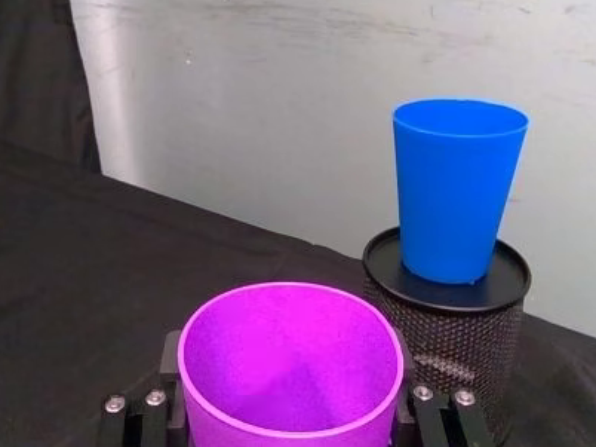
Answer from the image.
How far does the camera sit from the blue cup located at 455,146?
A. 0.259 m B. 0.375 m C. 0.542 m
A.
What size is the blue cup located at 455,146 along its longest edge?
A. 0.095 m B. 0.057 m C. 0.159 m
A.
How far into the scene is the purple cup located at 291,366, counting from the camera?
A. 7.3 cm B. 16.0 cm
B.
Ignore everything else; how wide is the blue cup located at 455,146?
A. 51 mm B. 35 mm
A.
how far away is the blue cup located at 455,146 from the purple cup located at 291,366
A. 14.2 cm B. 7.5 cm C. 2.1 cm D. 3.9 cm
A.
